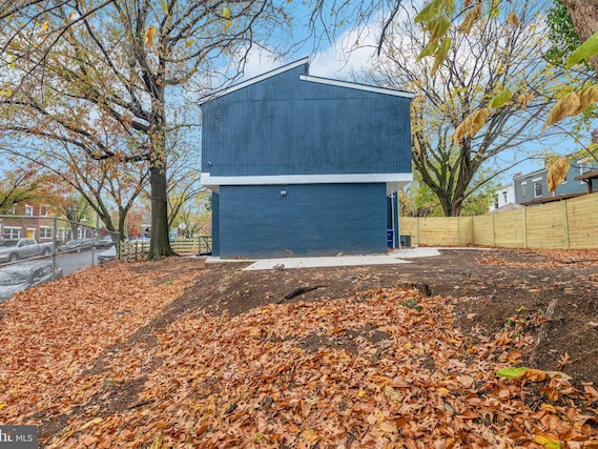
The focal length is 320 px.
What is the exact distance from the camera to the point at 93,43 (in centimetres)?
921

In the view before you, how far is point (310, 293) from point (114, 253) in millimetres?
14615

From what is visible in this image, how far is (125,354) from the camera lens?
399 centimetres

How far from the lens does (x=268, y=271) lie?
691cm

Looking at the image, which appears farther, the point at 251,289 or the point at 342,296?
the point at 251,289

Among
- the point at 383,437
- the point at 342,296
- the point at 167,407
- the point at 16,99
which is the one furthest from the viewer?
the point at 16,99

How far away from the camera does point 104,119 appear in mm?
12062

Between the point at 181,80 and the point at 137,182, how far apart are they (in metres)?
15.7

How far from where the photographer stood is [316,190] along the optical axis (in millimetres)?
11137

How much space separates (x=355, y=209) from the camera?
36.3 feet

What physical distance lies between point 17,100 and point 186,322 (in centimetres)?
806

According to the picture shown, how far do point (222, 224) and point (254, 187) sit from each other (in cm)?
173

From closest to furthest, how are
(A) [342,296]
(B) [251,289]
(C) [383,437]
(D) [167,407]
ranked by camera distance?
(C) [383,437], (D) [167,407], (A) [342,296], (B) [251,289]

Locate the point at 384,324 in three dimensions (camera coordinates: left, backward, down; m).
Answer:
(-0.87, -3.22, 1.02)

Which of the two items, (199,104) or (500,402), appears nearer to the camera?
(500,402)

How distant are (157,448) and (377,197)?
10.0 meters

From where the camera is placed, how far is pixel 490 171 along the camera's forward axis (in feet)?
71.8

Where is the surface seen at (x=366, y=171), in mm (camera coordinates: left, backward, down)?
(-2361, -11050, -1843)

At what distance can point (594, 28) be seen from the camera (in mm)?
1742

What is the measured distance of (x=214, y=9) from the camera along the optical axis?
3.05m

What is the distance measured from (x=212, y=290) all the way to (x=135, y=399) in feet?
10.3

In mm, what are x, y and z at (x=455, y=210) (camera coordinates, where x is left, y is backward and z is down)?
(-10008, -20104, -874)

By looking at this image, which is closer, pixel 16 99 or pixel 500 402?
pixel 500 402
